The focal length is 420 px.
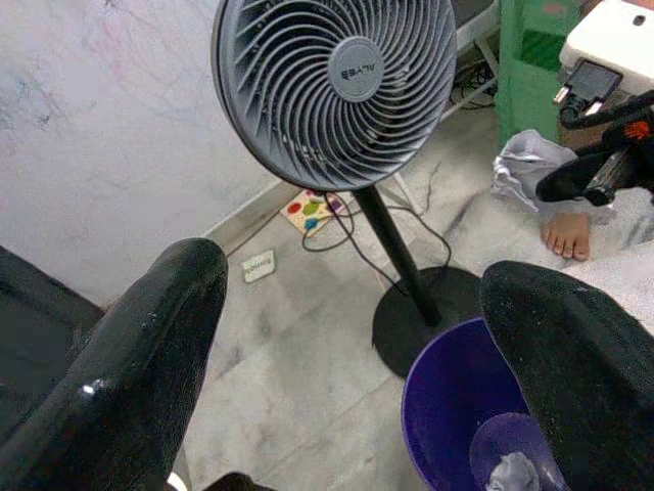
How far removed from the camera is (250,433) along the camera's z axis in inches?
36.59

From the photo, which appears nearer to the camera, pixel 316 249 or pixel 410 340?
pixel 410 340

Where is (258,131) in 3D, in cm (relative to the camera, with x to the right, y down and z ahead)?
(-6.8, -10.7, 39.1)

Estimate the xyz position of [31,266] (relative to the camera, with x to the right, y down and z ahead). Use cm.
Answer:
(-82.5, 5.8, 114.1)

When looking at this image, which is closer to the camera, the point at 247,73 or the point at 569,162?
the point at 569,162

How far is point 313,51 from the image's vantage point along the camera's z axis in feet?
1.26

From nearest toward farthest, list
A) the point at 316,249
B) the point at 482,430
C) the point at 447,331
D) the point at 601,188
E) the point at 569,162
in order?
the point at 601,188 → the point at 569,162 → the point at 447,331 → the point at 482,430 → the point at 316,249

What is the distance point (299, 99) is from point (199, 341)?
1.141 feet

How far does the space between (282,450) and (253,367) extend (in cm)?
21.6

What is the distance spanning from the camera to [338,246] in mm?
1157

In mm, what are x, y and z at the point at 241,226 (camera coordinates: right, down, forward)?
(-284, -60, 1336)

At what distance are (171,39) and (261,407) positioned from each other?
910 mm

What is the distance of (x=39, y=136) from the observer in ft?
3.29

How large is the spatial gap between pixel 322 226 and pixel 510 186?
0.92 m

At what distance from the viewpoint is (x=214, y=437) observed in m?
0.96

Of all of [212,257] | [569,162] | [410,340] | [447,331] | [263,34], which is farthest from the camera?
[410,340]

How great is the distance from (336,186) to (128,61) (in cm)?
83.6

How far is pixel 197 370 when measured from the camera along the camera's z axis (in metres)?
0.09

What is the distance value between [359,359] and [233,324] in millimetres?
391

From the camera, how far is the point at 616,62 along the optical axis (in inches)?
7.75

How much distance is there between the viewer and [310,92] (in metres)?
0.39

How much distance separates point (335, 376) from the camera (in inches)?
36.61

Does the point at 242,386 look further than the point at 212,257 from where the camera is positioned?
Yes
